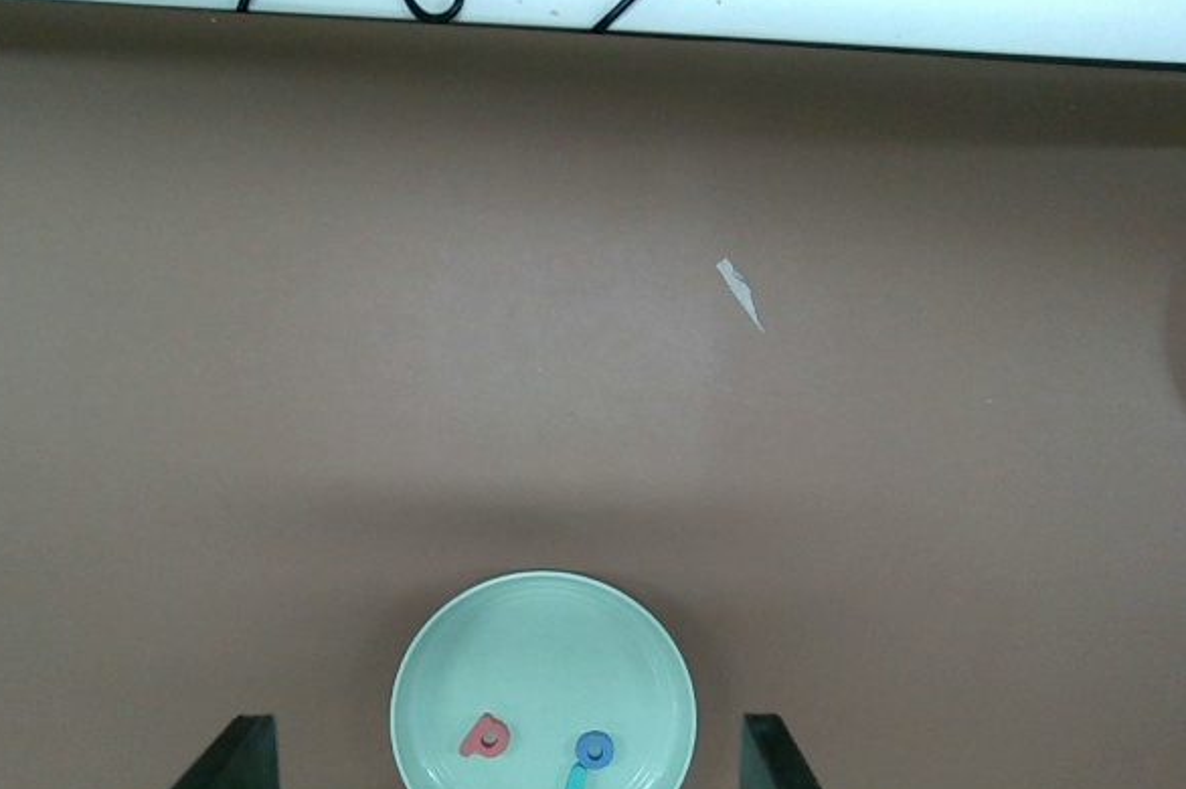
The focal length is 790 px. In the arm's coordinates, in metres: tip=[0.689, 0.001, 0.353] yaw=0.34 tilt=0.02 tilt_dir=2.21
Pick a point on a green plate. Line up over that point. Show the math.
Green plate: at (517, 650)
Where the gripper would land: (549, 492)
Offset right in the picture: about -0.023 m
Offset up in the picture: about -0.104 m
Picture right, in the arm's axes = (cos(yaw), sin(yaw)) = (cos(0.34), sin(0.34)) = (0.943, 0.333)
Picture up, in the arm's axes = (-sin(yaw), cos(yaw)) = (-0.333, 0.943)
Move = offset right * picture right + offset up * picture up = -0.023 * (0.943, 0.333) + (-0.104) * (-0.333, 0.943) = (0.013, -0.106) m
New position = tip + move = (0.689, 0.001) + (0.013, -0.106) = (0.702, -0.105) m
Length of the move = sqrt(0.013^2 + (-0.106)^2) = 0.107 m
Already lined up (within 0.02 m)? 0.107 >= 0.02, so no
